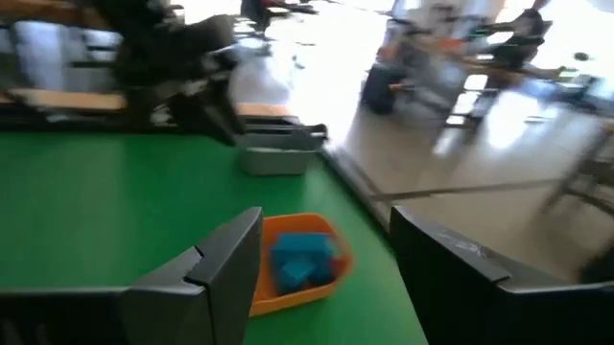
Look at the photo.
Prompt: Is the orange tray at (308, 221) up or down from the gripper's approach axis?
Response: Down.

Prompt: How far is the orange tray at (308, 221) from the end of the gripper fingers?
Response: Roughly 31.8 cm.

